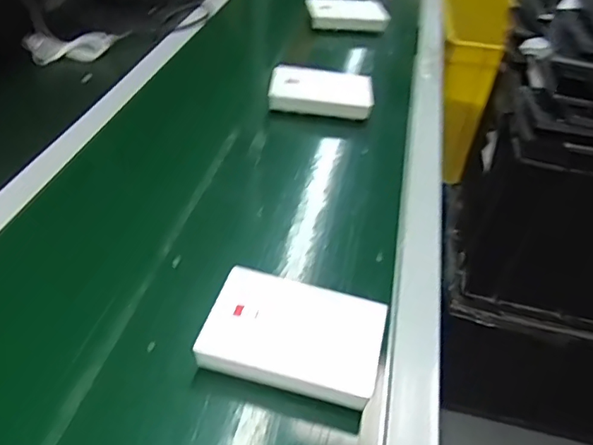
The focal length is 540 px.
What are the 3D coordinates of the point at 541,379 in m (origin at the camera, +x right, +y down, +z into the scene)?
(0.555, 0.357, 1.223)

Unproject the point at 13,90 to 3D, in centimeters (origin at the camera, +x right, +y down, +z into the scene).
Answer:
(-45.0, -21.0, 85.7)

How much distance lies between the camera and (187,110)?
1871 millimetres

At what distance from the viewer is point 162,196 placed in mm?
2134

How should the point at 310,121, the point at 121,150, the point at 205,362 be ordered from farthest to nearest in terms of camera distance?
the point at 121,150 > the point at 310,121 > the point at 205,362

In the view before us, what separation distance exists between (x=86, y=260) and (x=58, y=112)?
4.899 ft

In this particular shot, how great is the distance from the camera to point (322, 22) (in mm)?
1159

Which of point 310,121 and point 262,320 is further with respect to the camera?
point 310,121

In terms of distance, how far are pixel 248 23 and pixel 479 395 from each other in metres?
1.247

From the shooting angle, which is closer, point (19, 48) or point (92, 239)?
point (19, 48)

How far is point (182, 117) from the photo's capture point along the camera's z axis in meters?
1.895

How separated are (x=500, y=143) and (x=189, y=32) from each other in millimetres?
623

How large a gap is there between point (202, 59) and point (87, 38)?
2.704 ft

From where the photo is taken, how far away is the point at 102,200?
7.074 feet

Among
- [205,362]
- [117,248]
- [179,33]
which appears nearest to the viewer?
[205,362]

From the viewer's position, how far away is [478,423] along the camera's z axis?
4.363ft

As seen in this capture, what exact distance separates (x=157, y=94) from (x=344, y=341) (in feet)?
5.237

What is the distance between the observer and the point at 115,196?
84.63 inches

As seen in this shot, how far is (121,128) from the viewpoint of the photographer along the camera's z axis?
198.7 centimetres

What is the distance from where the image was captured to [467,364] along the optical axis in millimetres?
1229

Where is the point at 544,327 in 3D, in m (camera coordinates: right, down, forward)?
(0.495, 0.210, 1.079)

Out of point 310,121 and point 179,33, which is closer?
point 310,121

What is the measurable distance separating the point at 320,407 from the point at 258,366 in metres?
0.060
